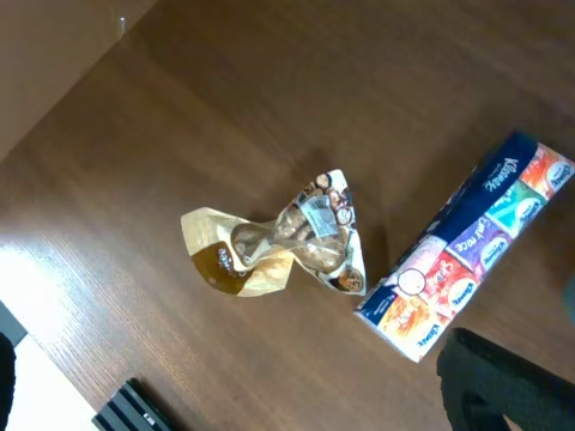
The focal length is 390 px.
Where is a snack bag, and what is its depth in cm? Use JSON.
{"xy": [246, 252], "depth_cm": 43.8}
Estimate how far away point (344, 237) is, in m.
0.433
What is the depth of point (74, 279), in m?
0.508
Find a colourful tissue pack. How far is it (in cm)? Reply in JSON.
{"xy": [418, 298], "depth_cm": 39.3}
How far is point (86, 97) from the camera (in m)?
0.562
